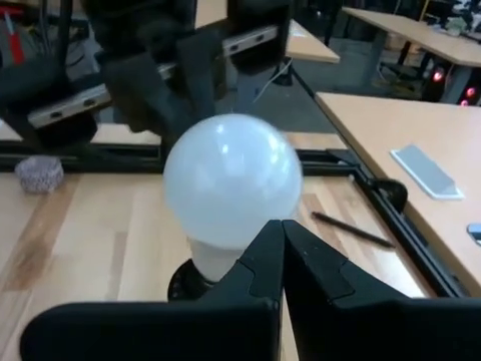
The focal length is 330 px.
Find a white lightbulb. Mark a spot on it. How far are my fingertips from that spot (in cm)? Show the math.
Where the fingertips would meet: at (290, 233), depth ≈ 10.9 cm
White lightbulb: at (232, 174), depth ≈ 12.3 cm
Ahead = object depth - fingertip depth = 12.3 - 10.9 = 1.4 cm
Right of the fingertips ≈ -2.0 cm
Down from the fingertips ≈ -2.0 cm
Distance = √(ahead² + right² + down²) = √(1.4² + (-2.0)² + (-2.0)²) = 3.2 cm
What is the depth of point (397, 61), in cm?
367.1
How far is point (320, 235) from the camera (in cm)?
51.6
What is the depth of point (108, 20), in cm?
18.2
